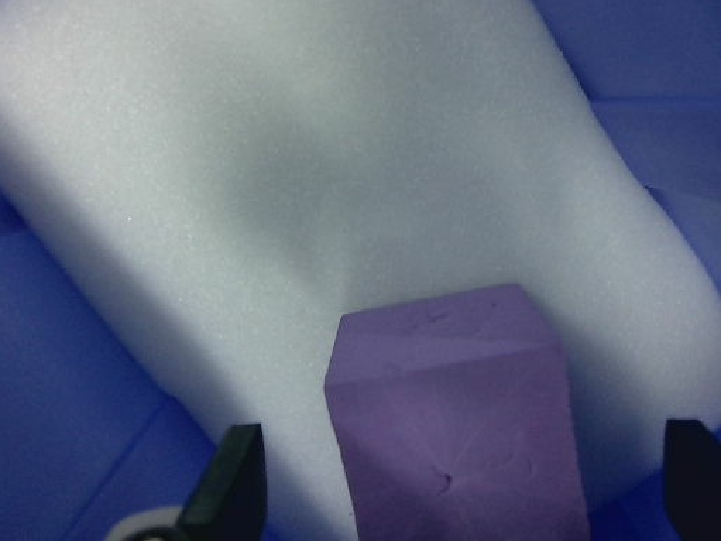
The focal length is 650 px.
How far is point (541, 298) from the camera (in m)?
0.218
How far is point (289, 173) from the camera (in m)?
0.211
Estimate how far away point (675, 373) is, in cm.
22.2
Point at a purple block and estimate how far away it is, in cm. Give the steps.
Location: (447, 389)
Edge pixels: (338, 440), (569, 409)
Span in pixels = √((569 − 338)² + (440 − 409)²) = 233 px
True span ≈ 5.6 cm
Distance = focal length × true span ÷ span in pixels = 650 × 5.6 ÷ 233 = 15.6 cm
